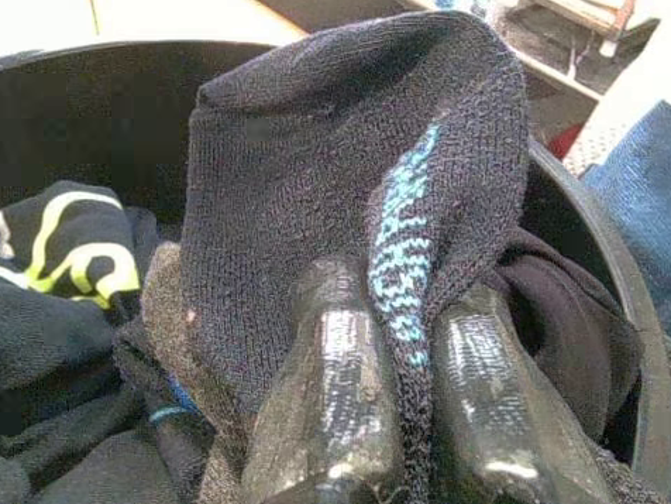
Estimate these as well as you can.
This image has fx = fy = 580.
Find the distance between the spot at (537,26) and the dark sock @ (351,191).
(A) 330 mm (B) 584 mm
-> (B) 584 mm
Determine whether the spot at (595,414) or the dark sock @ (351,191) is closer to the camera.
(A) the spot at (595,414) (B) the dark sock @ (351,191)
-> (B) the dark sock @ (351,191)
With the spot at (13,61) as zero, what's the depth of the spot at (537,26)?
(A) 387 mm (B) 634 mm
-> (A) 387 mm
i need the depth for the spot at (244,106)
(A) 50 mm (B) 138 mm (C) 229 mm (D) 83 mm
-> (B) 138 mm
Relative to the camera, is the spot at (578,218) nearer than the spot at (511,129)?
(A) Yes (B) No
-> (B) No
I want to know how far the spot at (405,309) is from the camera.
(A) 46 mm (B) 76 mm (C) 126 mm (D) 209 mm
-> (B) 76 mm
